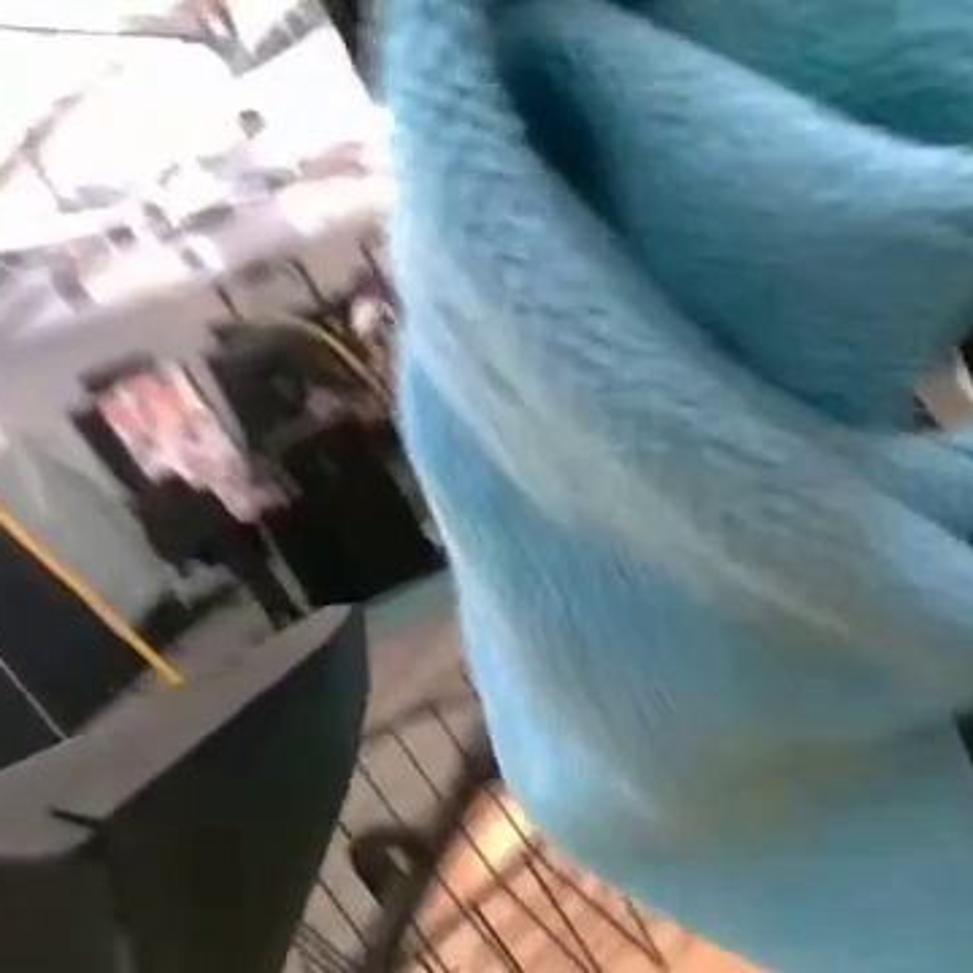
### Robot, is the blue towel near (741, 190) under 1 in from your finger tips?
no

